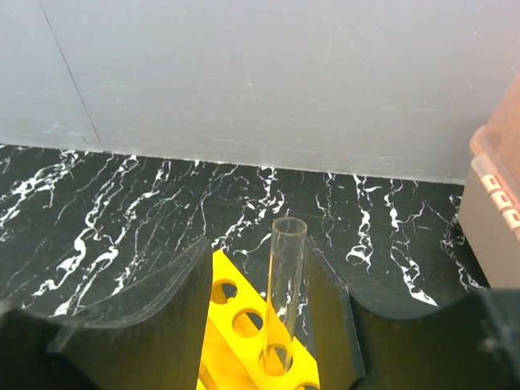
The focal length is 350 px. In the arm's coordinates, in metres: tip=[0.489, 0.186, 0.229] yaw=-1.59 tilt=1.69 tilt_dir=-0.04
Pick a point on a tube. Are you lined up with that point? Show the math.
Tube: at (280, 355)
Going straight down, the gripper lands at: (264, 347)
Gap right in the image ~ 0.009 m
Gap up in the image ~ -0.004 m
Image right, in the arm's axes = (cos(yaw), sin(yaw)) = (cos(-1.59), sin(-1.59)) = (-0.019, -1.000)
Image up, in the arm's axes = (-sin(yaw), cos(yaw)) = (1.000, -0.019)
Move = gap right * image right + gap up * image up = 0.009 * (-0.019, -1.000) + (-0.004) * (1.000, -0.019) = (-0.004, -0.009) m
Target = tip + move = (0.489, 0.186) + (-0.004, -0.009) = (0.485, 0.177) m
Distance to move = sqrt((-0.004)**2 + (-0.009)**2) = 0.010 m
Lined up (within 0.02 m)? 0.010 < 0.02, so yes
